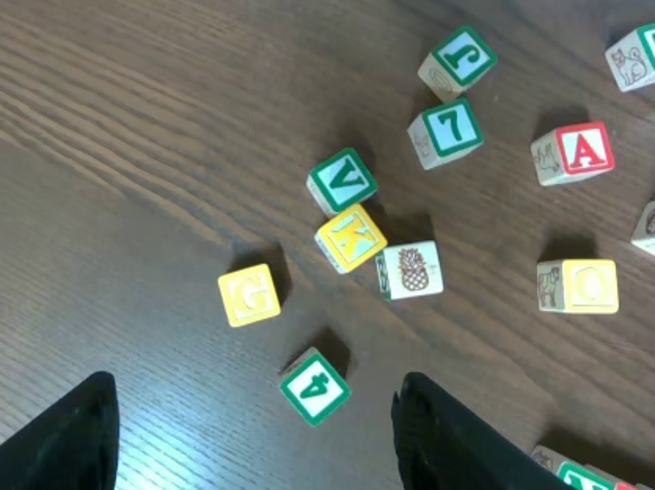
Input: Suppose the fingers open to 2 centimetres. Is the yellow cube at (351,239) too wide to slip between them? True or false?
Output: true
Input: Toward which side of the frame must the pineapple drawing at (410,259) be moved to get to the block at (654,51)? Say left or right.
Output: right
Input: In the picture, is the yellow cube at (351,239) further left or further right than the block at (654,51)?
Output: left
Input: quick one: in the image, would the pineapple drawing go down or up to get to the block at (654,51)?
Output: up
